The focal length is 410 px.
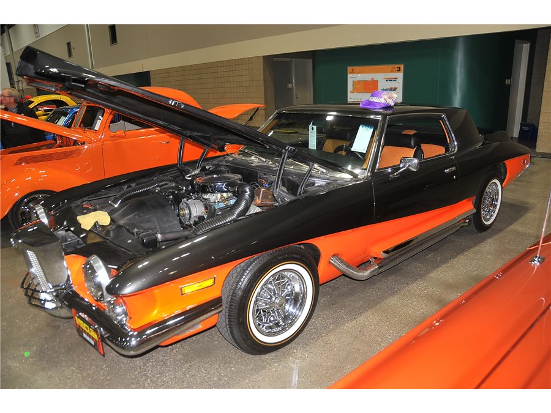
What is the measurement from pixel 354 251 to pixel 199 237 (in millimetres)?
1292

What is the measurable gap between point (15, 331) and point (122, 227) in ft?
3.98

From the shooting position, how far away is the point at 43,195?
4867mm

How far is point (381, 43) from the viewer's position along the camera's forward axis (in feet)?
30.0

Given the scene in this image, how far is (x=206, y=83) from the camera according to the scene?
45.4 feet

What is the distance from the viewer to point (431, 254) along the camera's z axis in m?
4.09

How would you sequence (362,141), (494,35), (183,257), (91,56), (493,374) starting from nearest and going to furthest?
(493,374)
(183,257)
(362,141)
(494,35)
(91,56)

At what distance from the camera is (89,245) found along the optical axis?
2648 millimetres

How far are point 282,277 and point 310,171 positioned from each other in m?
0.87

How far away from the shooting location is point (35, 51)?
2.22 m

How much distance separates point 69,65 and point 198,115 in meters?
0.78

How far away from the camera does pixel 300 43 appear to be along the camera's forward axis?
416 inches

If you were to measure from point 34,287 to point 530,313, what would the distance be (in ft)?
9.61

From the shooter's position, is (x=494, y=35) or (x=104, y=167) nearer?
(x=104, y=167)

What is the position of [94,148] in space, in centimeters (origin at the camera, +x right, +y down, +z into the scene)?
(-235, -76, 530)

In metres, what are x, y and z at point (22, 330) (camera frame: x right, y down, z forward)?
(-1.92, 0.94, 3.09)

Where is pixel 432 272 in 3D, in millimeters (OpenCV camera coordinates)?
(1434, 604, 3725)

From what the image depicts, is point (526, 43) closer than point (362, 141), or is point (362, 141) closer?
point (362, 141)

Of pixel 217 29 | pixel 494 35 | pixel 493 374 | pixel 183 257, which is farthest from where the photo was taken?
pixel 217 29

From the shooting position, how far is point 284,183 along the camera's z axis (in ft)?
10.9

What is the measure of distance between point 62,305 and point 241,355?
1.18m

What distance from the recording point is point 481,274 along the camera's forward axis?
3.66m
